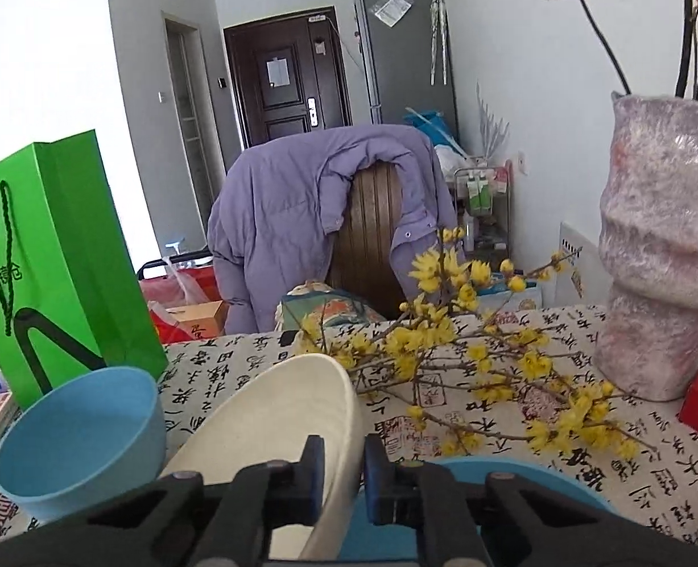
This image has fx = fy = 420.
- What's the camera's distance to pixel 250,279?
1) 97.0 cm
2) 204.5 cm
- 1
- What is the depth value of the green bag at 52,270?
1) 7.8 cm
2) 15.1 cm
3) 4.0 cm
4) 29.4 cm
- 4
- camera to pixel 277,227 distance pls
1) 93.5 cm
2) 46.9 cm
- 1
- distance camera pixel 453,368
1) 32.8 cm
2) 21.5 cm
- 1
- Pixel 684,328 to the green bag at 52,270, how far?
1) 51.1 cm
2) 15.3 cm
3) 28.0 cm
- 1
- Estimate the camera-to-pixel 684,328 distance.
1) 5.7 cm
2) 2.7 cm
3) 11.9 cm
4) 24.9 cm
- 4
